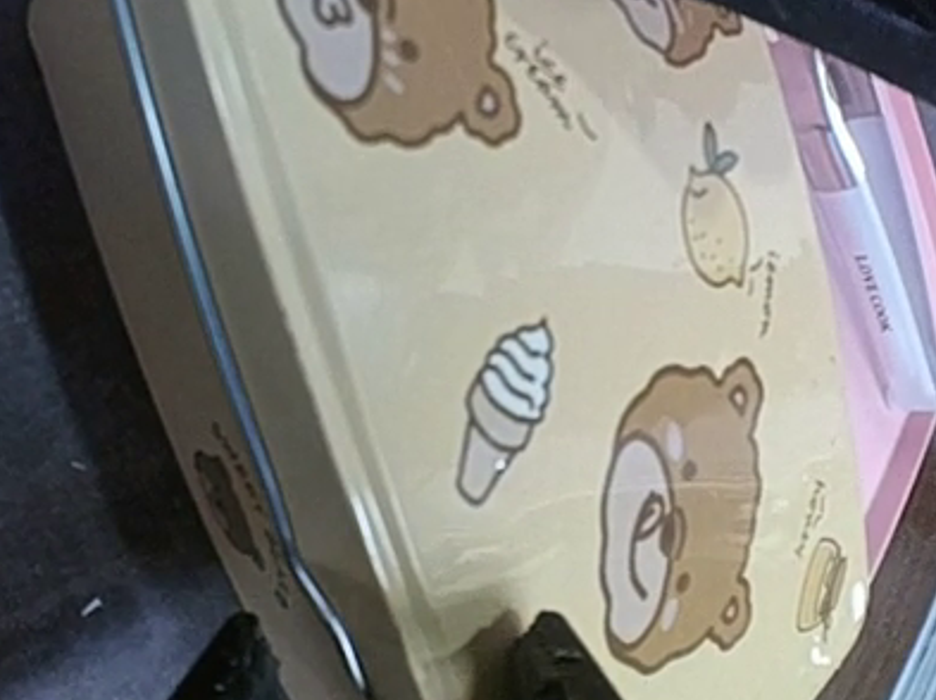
### How far forward along the gripper's pointing direction does the lid near 525,201 sit relative to the gripper's fingertips, in centimeters?
3.0 cm.

### Would you say the pink tray near 891,439 is left or right of the gripper?
Right.

### The lid near 525,201, left or right of the fingertips, and how much, in centimeters?
Right: 1.6 cm.

